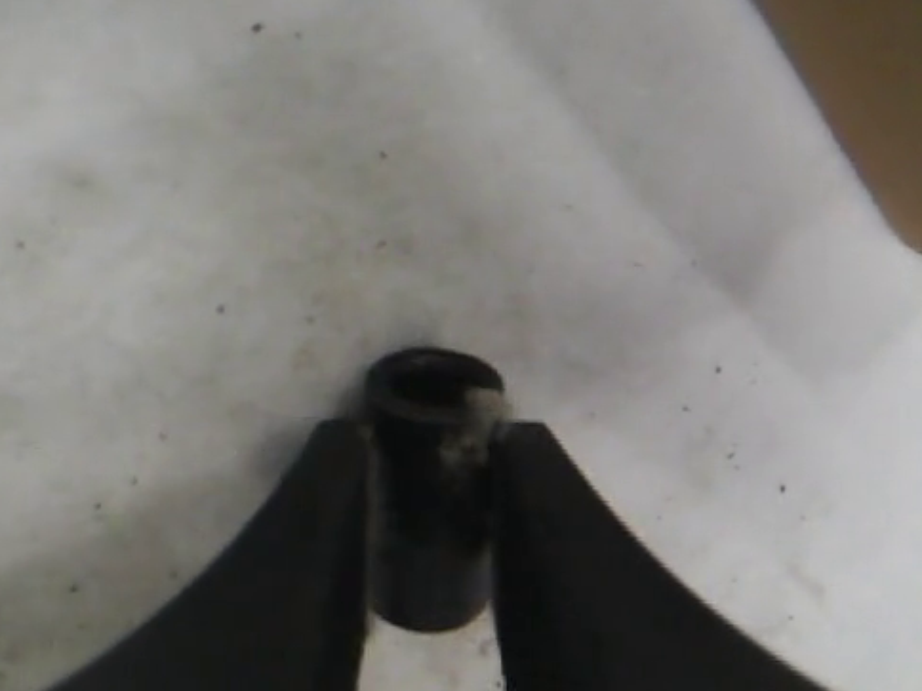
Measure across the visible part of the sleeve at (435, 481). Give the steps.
Physical span ~ 3.5 cm
Endpoints: (435, 347), (435, 631)
Apparent span = 631 - 347 = 284 px
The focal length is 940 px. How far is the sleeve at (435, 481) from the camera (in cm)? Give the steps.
Distance from the camera = focal length * physical span / apparent span = 940 * 3.5 / 284 = 11.6 cm
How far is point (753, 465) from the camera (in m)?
0.166
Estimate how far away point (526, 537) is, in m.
0.091
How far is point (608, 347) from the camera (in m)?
0.141
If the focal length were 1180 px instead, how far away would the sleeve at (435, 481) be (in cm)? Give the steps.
Distance from the camera = focal length * physical span / apparent span = 1180 * 3.5 / 284 = 14.5 cm
